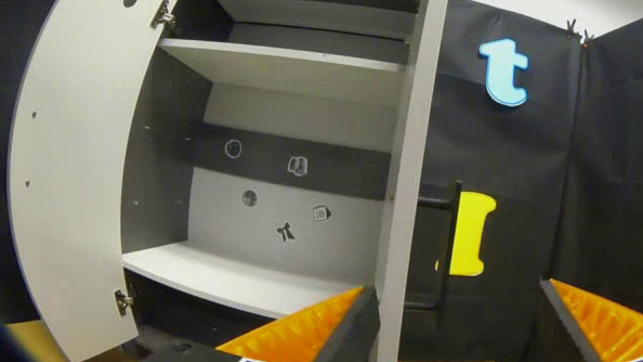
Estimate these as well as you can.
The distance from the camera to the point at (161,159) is 70.2 centimeters.
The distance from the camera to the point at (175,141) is 74.7 centimeters.
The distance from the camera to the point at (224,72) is 72.2 centimeters.
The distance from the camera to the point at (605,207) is 81.8 centimeters.
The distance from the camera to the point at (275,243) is 84.7 centimeters.
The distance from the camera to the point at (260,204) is 85.1 centimeters.
